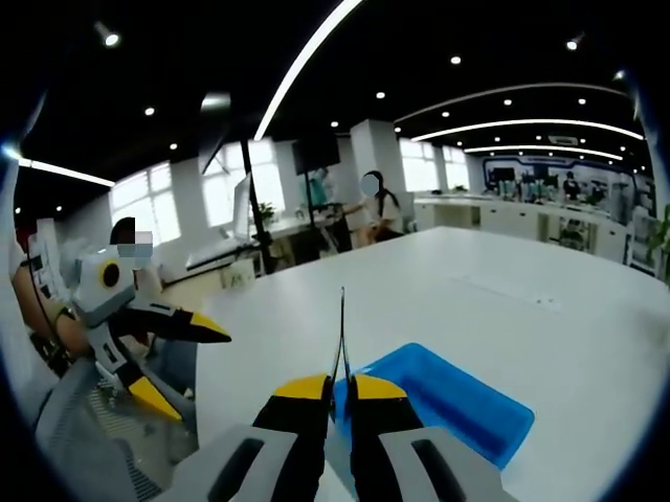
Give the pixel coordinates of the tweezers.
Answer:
(341, 335)

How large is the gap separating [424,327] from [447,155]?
21.069 ft

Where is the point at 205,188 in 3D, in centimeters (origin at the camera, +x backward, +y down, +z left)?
(-344.9, -151.1, 249.9)

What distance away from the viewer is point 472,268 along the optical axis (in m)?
0.529

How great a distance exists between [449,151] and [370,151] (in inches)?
123.65

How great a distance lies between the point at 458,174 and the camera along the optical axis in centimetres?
520.8

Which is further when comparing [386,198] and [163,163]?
[163,163]

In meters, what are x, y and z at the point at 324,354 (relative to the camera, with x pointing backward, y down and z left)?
(-0.318, 0.131, 0.021)

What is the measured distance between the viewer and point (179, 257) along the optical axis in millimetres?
3449

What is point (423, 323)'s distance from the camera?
13.78 inches

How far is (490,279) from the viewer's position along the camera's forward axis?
0.445m

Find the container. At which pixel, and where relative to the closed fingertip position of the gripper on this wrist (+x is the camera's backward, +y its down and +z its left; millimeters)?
[461, 402], offset (-42, 75, -122)

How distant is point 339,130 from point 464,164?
12.630ft

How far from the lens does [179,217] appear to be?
3.314 m

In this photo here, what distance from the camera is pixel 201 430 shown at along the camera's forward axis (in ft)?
0.581

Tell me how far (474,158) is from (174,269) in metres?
8.179

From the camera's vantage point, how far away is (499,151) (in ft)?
13.807

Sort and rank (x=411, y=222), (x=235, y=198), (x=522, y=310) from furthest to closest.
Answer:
(x=411, y=222), (x=235, y=198), (x=522, y=310)

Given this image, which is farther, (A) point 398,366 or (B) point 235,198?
(B) point 235,198
